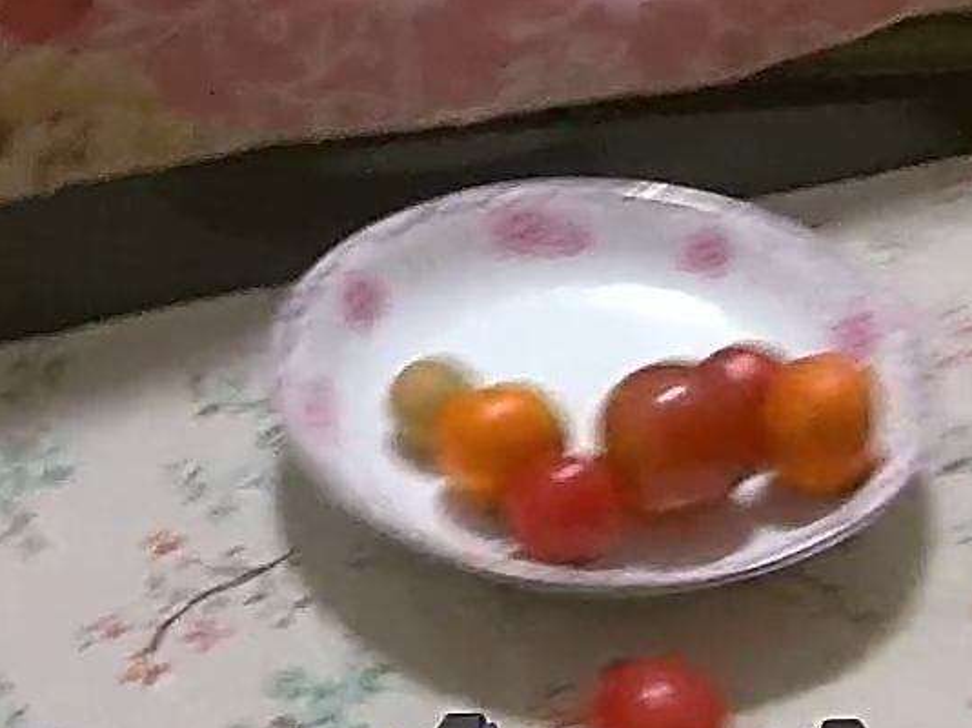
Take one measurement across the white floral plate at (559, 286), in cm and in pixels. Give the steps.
Real span: about 16.9 cm
Edges: (275, 386), (921, 386)
Span in pixels = 921 - 275 = 646 px
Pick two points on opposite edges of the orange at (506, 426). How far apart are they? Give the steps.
Real span: about 3.2 cm
Edges: (441, 473), (546, 398)
Span in pixels = sqrt((546 - 441)^2 + (473 - 398)^2) = 129 px
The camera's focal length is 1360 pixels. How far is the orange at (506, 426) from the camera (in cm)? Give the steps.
Distance from the camera = focal length * real span / span in pixels = 1360 * 3.2 / 129 = 33.7 cm
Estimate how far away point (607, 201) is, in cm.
42.0
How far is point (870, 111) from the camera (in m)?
0.483
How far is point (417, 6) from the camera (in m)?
0.389
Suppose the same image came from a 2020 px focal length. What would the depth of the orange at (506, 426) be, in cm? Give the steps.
Distance from the camera = focal length * real span / span in pixels = 2020 * 3.2 / 129 = 50.1 cm
